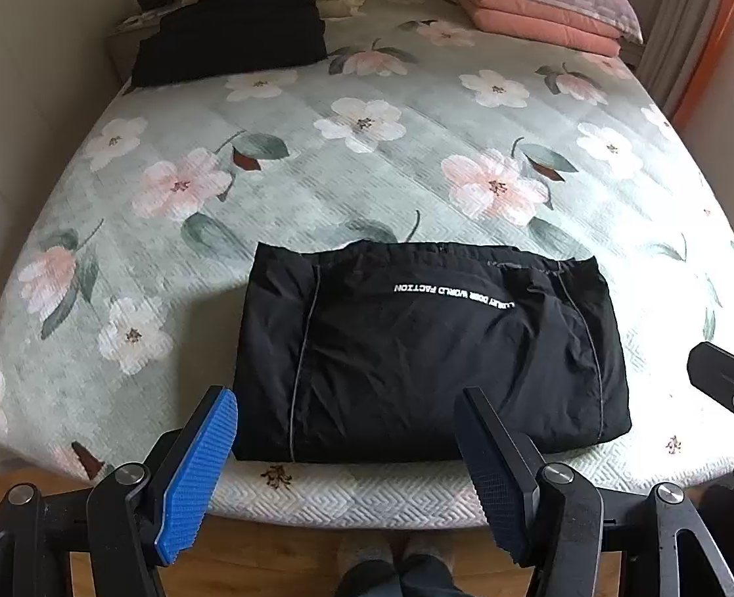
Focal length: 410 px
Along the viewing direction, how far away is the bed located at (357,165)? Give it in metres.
That's 0.776 m.
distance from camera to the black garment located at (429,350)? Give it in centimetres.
Maybe 46.6 cm.
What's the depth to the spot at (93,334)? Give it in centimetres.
It's roughly 57.1 cm from the lens.
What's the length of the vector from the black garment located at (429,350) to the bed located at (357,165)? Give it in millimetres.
Somewhere around 459 mm.
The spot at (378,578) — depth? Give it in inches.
I'd estimate 28.7 in.
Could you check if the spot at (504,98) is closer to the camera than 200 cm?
Yes.
